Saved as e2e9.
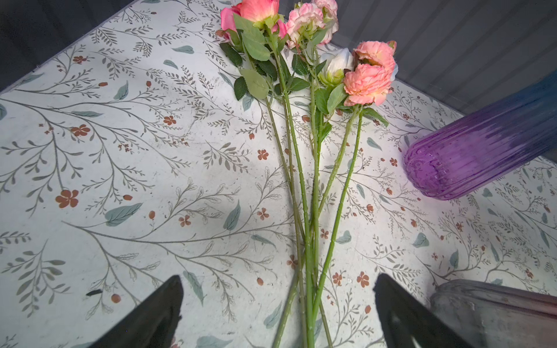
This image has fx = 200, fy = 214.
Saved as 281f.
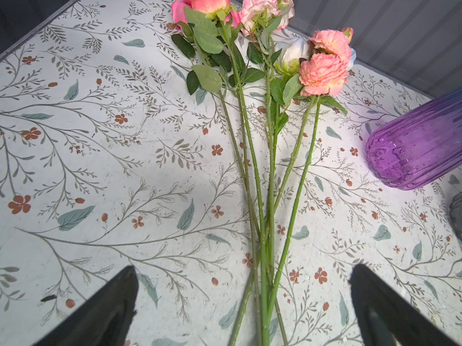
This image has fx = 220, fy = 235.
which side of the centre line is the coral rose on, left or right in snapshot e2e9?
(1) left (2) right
2
